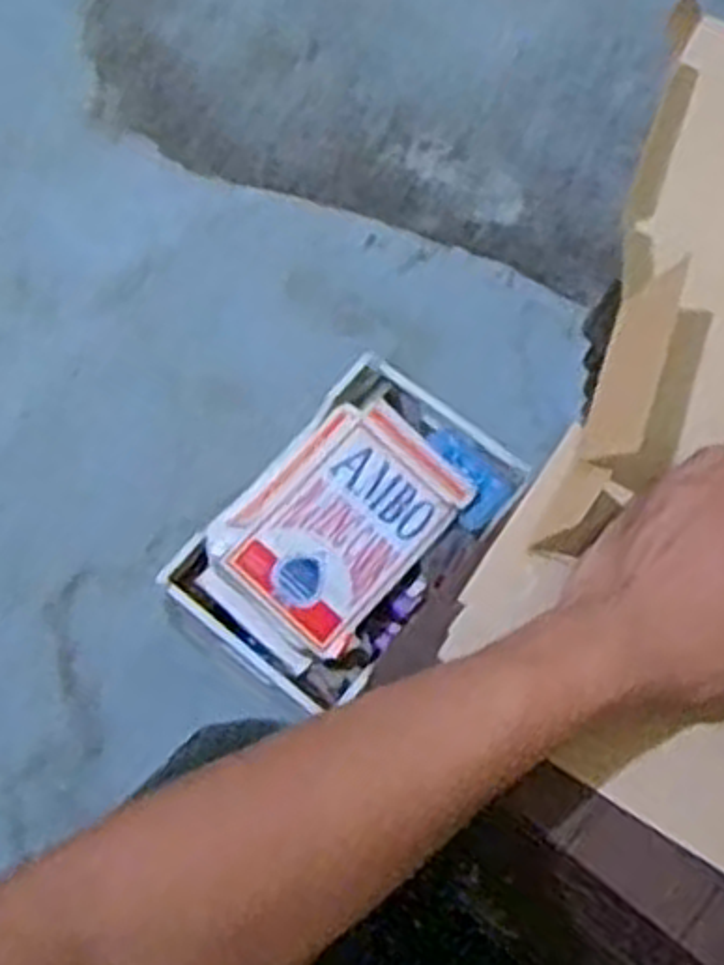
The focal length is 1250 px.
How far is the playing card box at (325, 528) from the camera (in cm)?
109.6
